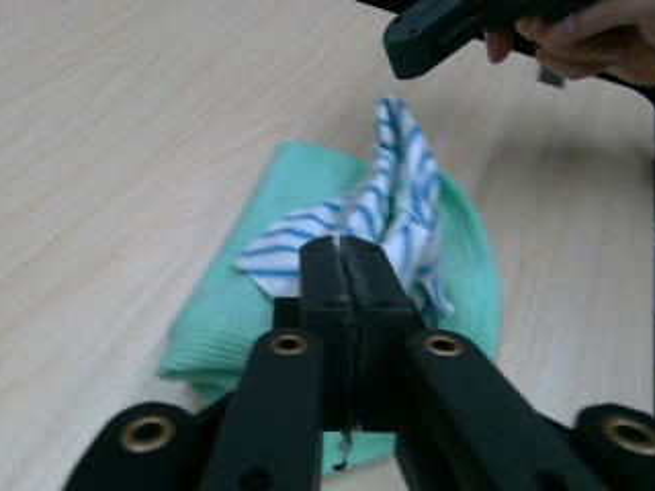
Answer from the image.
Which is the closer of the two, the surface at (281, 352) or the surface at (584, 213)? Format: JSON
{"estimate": "surface at (281, 352)"}
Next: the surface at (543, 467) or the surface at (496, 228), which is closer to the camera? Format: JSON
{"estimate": "surface at (543, 467)"}
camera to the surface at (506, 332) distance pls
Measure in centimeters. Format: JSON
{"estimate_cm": 22.2}
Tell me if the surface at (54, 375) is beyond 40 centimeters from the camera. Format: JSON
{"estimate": false}
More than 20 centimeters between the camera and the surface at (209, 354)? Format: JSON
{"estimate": false}
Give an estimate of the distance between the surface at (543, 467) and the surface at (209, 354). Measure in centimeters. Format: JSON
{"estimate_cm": 13.3}
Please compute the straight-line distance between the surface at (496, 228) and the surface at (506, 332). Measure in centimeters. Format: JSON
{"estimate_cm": 7.0}
